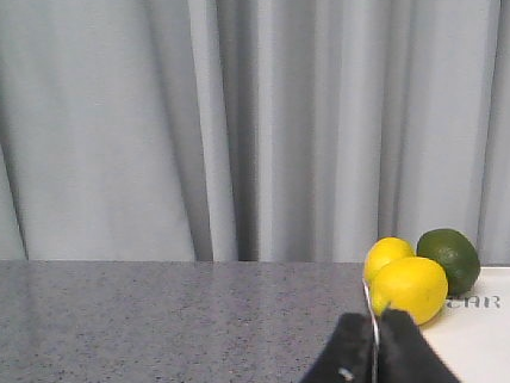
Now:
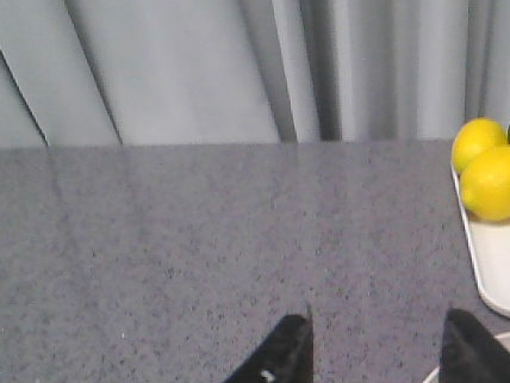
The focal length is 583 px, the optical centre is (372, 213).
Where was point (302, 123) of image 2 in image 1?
[219, 244]
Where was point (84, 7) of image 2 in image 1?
[13, 124]
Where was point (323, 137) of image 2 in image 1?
[240, 259]
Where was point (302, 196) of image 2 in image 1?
[213, 307]
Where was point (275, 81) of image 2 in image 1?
[197, 203]
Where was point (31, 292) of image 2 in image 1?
out of view
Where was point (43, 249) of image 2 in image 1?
out of view
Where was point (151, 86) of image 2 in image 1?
[70, 202]
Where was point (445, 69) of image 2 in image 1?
[359, 198]
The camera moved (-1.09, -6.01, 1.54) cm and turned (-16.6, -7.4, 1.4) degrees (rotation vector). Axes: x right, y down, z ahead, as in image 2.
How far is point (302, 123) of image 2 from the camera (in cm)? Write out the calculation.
Same point in image 1: (219, 244)
Lens distortion: small
Without the rotation = (219, 244) rotated by (16.6, 7.4, -1.4) degrees = (294, 76)
Shift in y = 76 - 123 = -47 px
Pixels from centre = 76 - 213 = -137 px
Depth = (focal length * move down - pixels from centre * move ahead) / shift = (583 * (-6.01) - (-137) * 1.54) / (-47) = (-3503.83 - (-210.98)) / (-47) = -3292.85 / (-47) = 70.1 cm
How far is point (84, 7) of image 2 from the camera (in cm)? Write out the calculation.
Same point in image 1: (13, 124)
Lens distortion: small
Without the rotation = (13, 124) rotated by (16.6, 7.4, -1.4) degrees = (81, -41)
Shift in y = -41 - 7 = -48 px
Pixels from centre = -41 - 213 = -254 px
Depth = (focal length * move down - pixels from centre * move ahead) / shift = (583 * (-6.01) - (-254) * 1.54) / (-48) = (-3503.83 - (-391.16)) / (-48) = -3112.67 / (-48) = 64.8 cm
